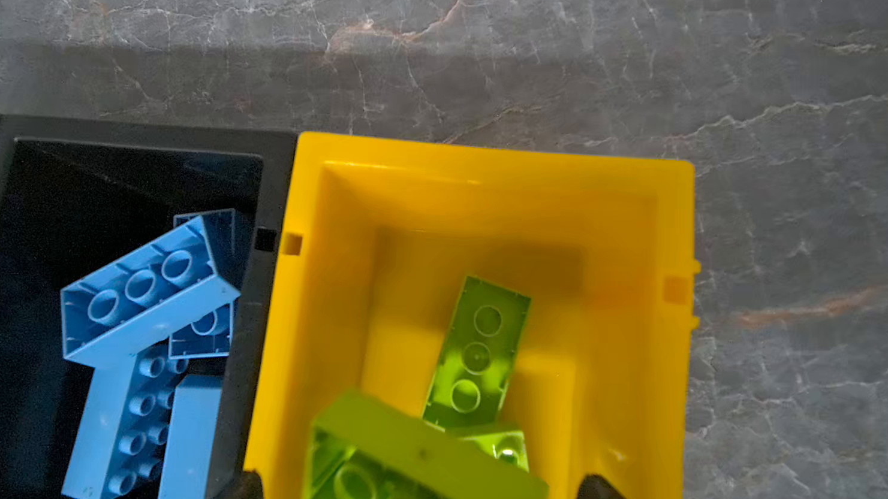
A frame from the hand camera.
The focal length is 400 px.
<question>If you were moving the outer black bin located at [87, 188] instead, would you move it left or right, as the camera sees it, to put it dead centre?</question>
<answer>right</answer>
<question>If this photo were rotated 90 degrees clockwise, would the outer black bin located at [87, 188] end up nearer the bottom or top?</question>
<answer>top</answer>
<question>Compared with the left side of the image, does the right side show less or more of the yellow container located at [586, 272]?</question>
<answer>more</answer>
